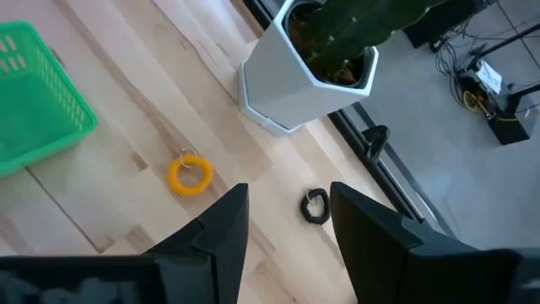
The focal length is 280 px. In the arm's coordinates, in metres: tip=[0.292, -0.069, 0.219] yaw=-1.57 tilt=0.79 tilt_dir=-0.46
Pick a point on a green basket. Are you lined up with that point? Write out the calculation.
Green basket: at (47, 116)
Where the gripper would land, going straight down: (192, 226)
Error right in the picture ≈ -0.156 m
Error up in the picture ≈ 0.100 m
Picture right, in the arm's axes = (cos(yaw), sin(yaw)) = (cos(-1.57), sin(-1.57)) = (0.001, -1.000)
Picture up, in the arm's axes = (-sin(yaw), cos(yaw)) = (1.000, 0.001)
Move = error right · picture right + error up · picture up = -0.156 · (0.001, -1.000) + 0.100 · (1.000, 0.001) = (0.100, 0.156) m
Target = tip + move = (0.292, -0.069) + (0.100, 0.156) = (0.392, 0.087) m
Distance to move = √(0.100² + 0.156²) = 0.185 m
Lined up (within 0.02 m)? 0.185 ≥ 0.02, so no
